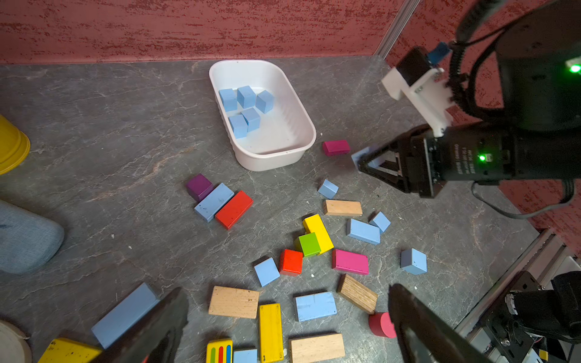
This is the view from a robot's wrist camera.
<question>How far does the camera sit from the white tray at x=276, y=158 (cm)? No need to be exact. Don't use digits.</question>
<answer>thirty-five centimetres</answer>
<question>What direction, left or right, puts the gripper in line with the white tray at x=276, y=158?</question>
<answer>left</answer>
